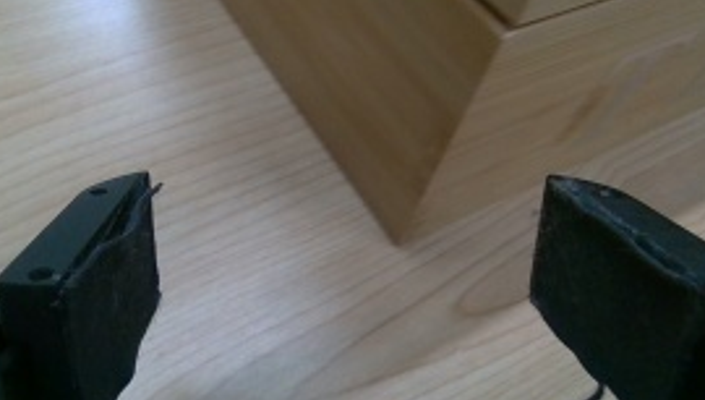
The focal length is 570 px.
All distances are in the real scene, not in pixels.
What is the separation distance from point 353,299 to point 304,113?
0.211ft

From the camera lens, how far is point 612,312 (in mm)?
84

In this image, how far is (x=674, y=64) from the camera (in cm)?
17.1

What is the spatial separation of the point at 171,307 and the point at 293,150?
6.2 centimetres

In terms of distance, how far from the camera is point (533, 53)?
0.392ft

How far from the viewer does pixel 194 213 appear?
0.507 ft

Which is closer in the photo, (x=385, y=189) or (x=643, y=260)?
(x=643, y=260)

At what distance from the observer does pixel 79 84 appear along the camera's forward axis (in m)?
0.172

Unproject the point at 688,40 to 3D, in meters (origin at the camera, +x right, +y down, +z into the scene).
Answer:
(0.089, -0.043, 0.161)

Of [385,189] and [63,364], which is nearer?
[63,364]

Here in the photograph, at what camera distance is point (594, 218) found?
0.288ft

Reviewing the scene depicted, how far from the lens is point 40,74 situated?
171mm

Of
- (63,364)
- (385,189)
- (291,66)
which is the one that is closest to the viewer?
(63,364)

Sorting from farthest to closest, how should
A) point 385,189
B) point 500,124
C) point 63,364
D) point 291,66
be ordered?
point 291,66
point 385,189
point 500,124
point 63,364

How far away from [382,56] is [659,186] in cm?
11.3

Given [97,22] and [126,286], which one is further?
[97,22]

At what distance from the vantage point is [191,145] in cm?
16.8

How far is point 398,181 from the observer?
0.150 m

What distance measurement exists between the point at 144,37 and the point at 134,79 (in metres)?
0.021

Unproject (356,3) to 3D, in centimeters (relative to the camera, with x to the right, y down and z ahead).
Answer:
(0.1, -4.8, 14.0)

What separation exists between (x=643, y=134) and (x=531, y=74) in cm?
10.3

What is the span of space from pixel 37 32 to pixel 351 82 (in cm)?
11.3

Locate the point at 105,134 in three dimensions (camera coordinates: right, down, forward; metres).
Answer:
(-0.074, -0.020, 0.163)
